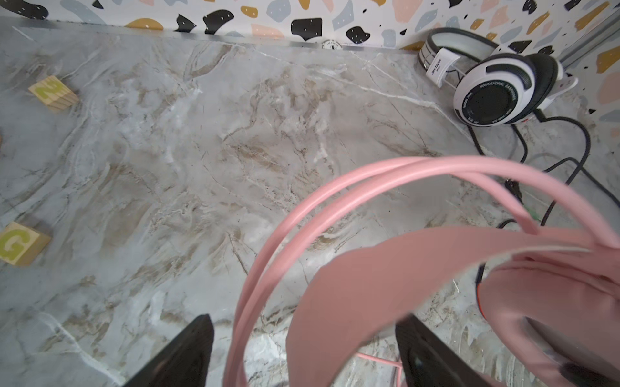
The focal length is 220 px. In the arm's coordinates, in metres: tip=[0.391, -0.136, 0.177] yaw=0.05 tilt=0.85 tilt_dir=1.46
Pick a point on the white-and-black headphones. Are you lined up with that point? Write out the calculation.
White-and-black headphones: pixel (513, 84)
Where the gripper would land if lowered straight down: (276, 307)
Gap right in the image ~ 0.315 m
Gap up in the image ~ 0.273 m
Image right, in the arm's axes = (cos(yaw), sin(yaw)) = (cos(0.05), sin(0.05)) = (0.999, 0.050)
Image up, in the arm's axes = (-sin(yaw), cos(yaw)) = (-0.050, 0.999)
Move = gap right * image right + gap up * image up = 0.315 * (0.999, 0.050) + 0.273 * (-0.050, 0.999) = (0.301, 0.288) m
New position = tip + move = (0.391, -0.136) + (0.301, 0.288) = (0.692, 0.152) m
Length of the move = sqrt(0.301**2 + 0.288**2) = 0.417 m
Lined up (within 0.02 m)? 0.417 >= 0.02, so no
